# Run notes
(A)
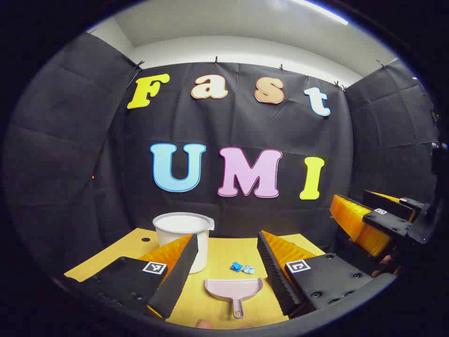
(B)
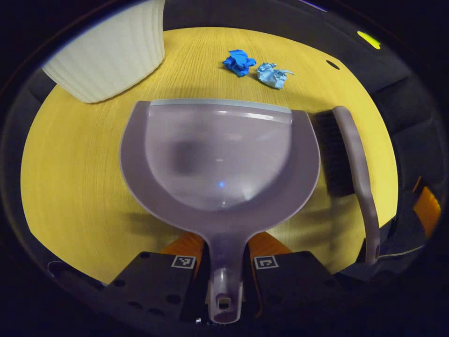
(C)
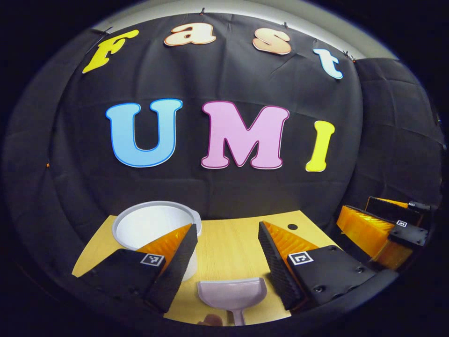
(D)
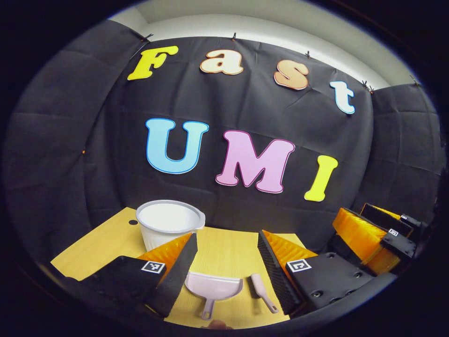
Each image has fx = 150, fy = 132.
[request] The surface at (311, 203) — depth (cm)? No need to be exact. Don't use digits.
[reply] sixty-three centimetres
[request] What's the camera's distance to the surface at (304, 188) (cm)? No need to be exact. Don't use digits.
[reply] sixty-two centimetres
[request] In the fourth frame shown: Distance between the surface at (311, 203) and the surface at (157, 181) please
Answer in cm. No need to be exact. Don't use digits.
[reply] seventy-four centimetres
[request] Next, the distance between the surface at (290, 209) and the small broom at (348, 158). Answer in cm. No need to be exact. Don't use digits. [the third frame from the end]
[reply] ten centimetres
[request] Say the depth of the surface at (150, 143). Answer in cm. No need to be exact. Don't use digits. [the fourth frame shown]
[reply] fifty-eight centimetres
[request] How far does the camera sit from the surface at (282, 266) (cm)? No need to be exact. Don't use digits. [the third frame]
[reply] six centimetres
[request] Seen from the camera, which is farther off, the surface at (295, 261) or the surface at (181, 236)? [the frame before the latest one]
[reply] the surface at (181, 236)
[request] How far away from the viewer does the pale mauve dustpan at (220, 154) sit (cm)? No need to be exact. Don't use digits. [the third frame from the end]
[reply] sixteen centimetres
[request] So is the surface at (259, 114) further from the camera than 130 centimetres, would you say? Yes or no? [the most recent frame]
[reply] no
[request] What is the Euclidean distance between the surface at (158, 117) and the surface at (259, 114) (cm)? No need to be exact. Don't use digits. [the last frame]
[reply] forty-two centimetres
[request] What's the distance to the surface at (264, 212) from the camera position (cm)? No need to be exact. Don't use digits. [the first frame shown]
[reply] sixty-six centimetres
